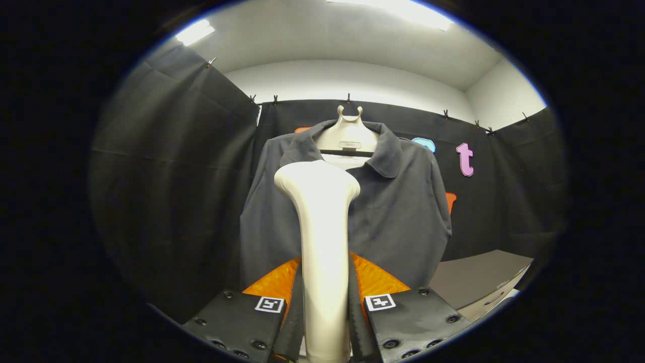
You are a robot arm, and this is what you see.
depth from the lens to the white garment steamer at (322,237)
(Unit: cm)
Around 11.3 centimetres.
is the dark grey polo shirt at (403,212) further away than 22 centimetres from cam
yes
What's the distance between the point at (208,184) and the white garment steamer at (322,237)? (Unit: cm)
The distance is about 82.6 centimetres.
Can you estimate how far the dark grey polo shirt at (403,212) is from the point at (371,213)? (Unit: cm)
Somewhere around 6.8 centimetres.
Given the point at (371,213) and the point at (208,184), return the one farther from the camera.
My answer is the point at (208,184).
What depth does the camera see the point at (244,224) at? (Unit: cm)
Depth: 28.8 centimetres.
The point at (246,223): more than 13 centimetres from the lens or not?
yes
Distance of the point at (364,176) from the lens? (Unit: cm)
Around 31.6 centimetres.
